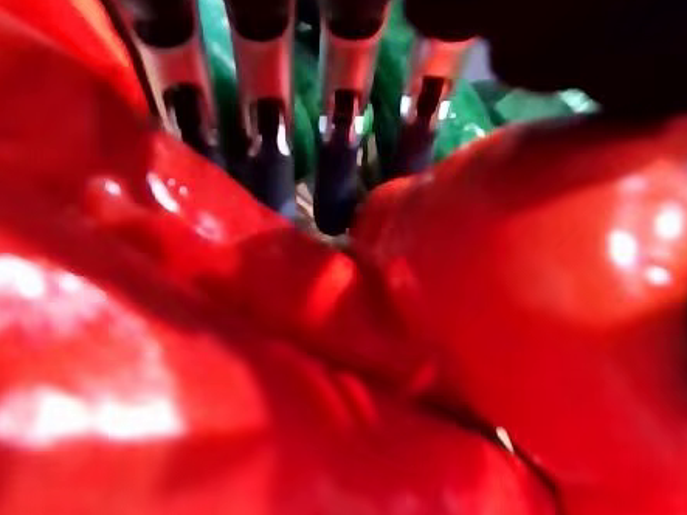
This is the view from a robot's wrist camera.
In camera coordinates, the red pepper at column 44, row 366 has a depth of 44 millimeters.
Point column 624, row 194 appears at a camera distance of 56 millimeters.
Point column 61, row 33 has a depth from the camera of 70 millimeters.
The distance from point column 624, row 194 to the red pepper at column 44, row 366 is 65 millimeters.
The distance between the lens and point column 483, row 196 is 65 millimeters.
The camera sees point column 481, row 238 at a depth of 64 millimeters.
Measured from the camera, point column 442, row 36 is 67 millimeters away.
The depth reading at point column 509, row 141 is 66 millimeters.
